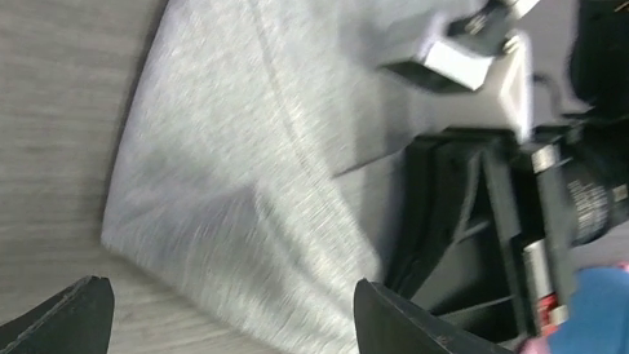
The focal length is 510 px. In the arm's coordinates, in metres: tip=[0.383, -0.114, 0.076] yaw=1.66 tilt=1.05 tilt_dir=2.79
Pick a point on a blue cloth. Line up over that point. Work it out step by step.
Blue cloth: at (606, 343)
Where the gripper would land: (140, 279)
Error right in the picture ~ 0.368 m
Error up in the picture ~ -0.062 m
Picture right, in the arm's axes = (cos(yaw), sin(yaw)) = (cos(1.66), sin(1.66)) = (-0.089, 0.996)
Picture up, in the arm's axes = (-sin(yaw), cos(yaw)) = (-0.996, -0.089)
Move = error right * picture right + error up * picture up = 0.368 * (-0.089, 0.996) + (-0.062) * (-0.996, -0.089) = (0.029, 0.372) m
Goal = tip + move = (0.383, -0.114) + (0.029, 0.372) = (0.412, 0.258) m
Distance to move = sqrt(0.029**2 + 0.372**2) = 0.373 m
Lined up already (within 0.02 m)? 0.373 >= 0.02, so no
